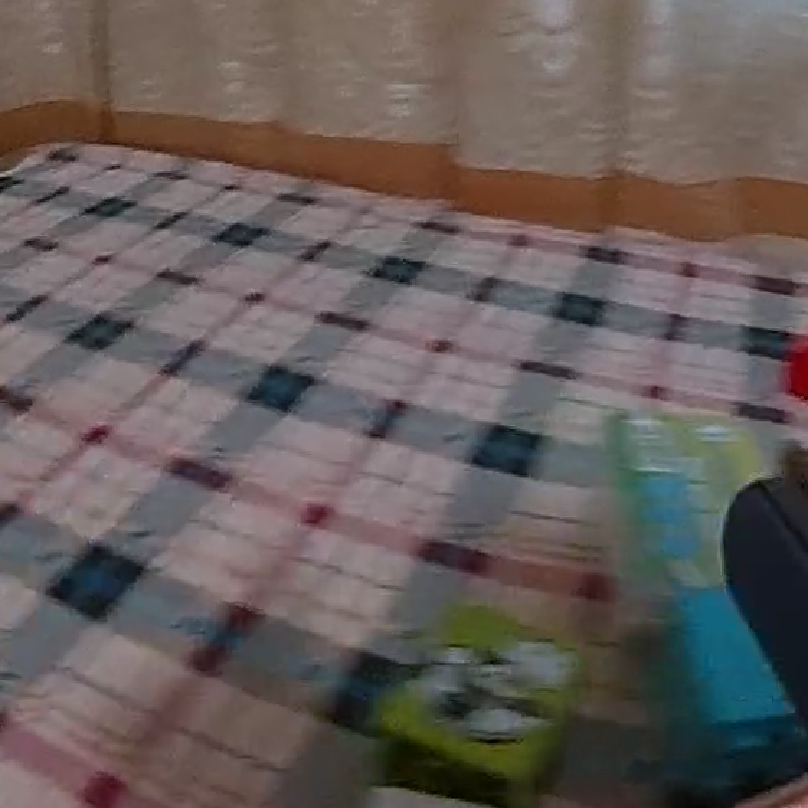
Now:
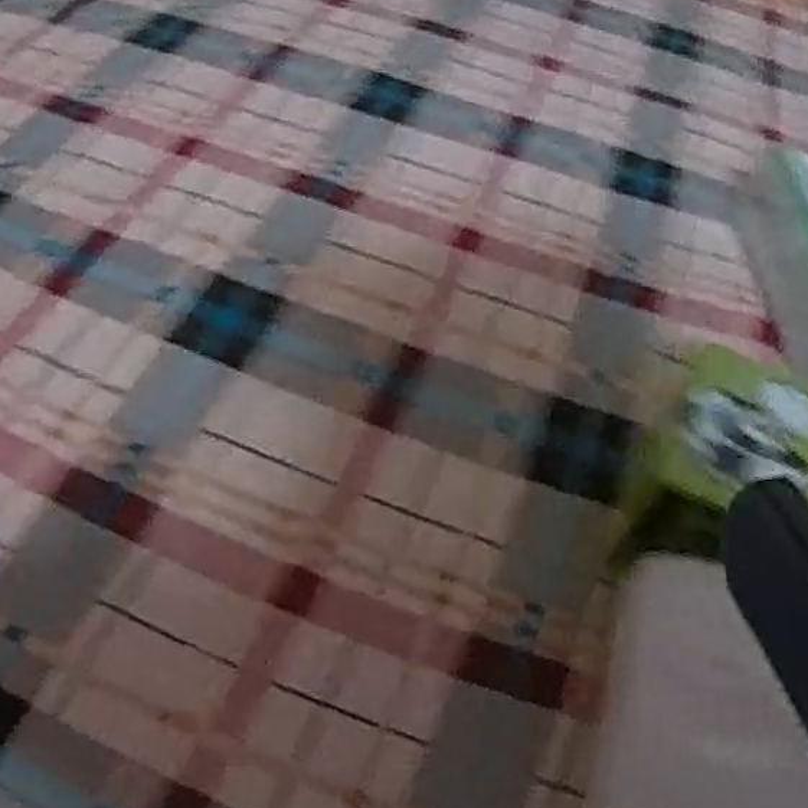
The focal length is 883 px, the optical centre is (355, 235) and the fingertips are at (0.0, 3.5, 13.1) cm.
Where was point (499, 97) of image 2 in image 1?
[384, 382]
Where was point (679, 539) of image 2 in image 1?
[410, 777]
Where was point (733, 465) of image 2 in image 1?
[461, 712]
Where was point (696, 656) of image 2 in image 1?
out of view
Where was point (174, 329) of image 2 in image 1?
[52, 585]
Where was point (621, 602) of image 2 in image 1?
out of view
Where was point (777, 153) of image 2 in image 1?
[627, 416]
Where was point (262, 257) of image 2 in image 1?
[136, 530]
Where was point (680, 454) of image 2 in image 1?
[406, 706]
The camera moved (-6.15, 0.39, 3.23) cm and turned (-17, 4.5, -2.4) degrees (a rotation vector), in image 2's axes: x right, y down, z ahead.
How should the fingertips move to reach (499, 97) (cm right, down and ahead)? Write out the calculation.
In image 1: (384, 382)
Lens distortion: small
With the camera's turn undone = (384, 382) rotated by (17, -4.5, 2.4) degrees = (314, 118)
Disparity in x = 314 − 499 = -185 px
Pixels from centre = 314 − 355 = -41 px
Depth = (focal length × move right − pixels from centre × move ahead) / disparity = (883 × (-6.15) − (-41) × 3.23) / (-185) = (-5430.45 − (-132.43)) / (-185) = -5298.02 / (-185) = 28.6 cm
Right of the camera = (x − centre x) × depth / focal length = (499 − 355) × 28.6 / 883 = 4.7 cm
Down from the camera = (y − centre y) × depth / focal length = (97 − 235) × 28.6 / 883 = -4.5 cm
Offset = (right, down, depth) − fingertips = (4.7, -4.5, 28.6) − (0.0, 3.5, 13.1) = (4.7, -8.0, 15.5) cm
Between the fingers? no
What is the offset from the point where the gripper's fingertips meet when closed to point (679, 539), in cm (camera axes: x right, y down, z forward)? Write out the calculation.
In image 1: (410, 777)
Lens distortion: large, but it mostly cancels out here
With the camera's turn undone = (410, 777) rotated by (17, -4.5, 2.4) degrees = (323, 464)
Disparity in x = 323 − 679 = -356 px
Pixels from centre = 323 − 355 = -32 px
Depth = (focal length × move right − pixels from centre × move ahead) / disparity = (883 × (-6.15) − (-32) × 3.23) / (-356) = (-5430.45 − (-103.36)) / (-356) = -5327.09 / (-356) = 15.0 cm
Right of the camera ≈ 6.0 cm
Down from the camera ≈ 5.7 cm
Offset = (right, down, depth) − fingertips = (6.0, 5.7, 15.0) − (0.0, 3.5, 13.1) = (6.0, 2.2, 1.9) cm
Between the fingers? no
